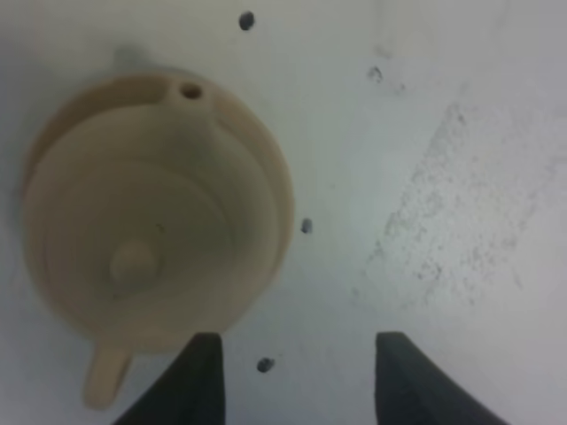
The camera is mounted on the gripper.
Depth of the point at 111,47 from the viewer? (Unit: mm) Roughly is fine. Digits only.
208
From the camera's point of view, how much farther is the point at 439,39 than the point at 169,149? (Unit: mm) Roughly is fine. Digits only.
45
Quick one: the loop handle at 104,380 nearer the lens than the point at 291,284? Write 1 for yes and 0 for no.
1
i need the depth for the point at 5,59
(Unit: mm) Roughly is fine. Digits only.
207
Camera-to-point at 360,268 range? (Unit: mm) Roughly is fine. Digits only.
238
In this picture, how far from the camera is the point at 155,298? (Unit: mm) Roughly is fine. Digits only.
180
